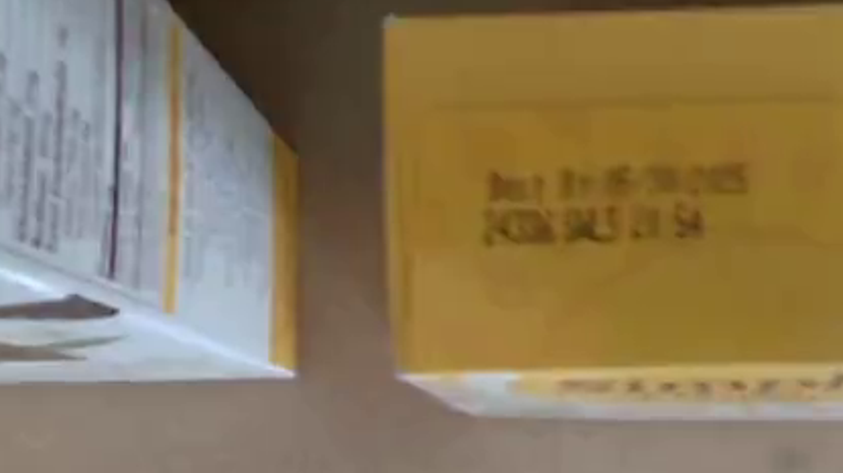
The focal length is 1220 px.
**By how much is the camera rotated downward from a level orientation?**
77°

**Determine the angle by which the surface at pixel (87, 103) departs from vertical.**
0°

